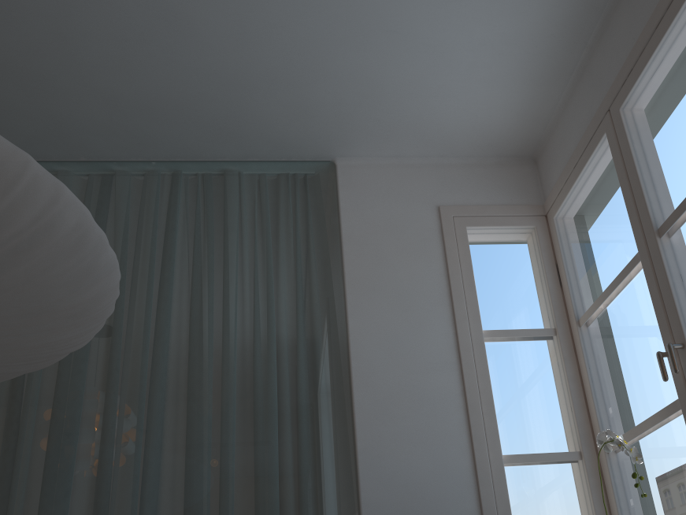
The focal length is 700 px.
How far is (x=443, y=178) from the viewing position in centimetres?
326

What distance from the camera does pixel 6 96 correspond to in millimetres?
2814

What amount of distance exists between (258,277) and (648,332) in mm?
26122

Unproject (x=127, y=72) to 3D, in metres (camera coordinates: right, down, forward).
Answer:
(-0.82, -0.70, 2.74)

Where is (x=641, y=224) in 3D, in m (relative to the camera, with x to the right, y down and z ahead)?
(1.01, -0.11, 2.35)

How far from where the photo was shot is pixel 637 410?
84.7 ft

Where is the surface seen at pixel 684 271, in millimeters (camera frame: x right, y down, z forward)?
(16229, 649, 32897)

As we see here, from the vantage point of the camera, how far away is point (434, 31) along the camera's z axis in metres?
2.66

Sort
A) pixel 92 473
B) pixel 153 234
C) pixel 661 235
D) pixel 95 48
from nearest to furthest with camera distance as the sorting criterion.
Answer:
pixel 661 235 → pixel 92 473 → pixel 95 48 → pixel 153 234

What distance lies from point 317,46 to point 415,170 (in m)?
0.82

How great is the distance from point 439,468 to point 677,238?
34253 mm

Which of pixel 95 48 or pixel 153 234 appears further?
pixel 153 234

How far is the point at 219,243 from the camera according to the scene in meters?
3.00

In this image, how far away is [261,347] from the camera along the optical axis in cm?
277

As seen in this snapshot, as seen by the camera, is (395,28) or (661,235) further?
(395,28)

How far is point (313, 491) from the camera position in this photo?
2.49 m

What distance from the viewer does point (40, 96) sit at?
2823mm

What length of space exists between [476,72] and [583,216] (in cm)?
3414

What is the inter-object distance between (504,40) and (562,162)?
2.02ft

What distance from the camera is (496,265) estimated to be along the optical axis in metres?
30.7

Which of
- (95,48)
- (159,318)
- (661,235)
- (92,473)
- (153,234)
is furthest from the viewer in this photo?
(153,234)

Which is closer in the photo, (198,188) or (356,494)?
(356,494)

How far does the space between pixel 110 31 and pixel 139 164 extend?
720 mm
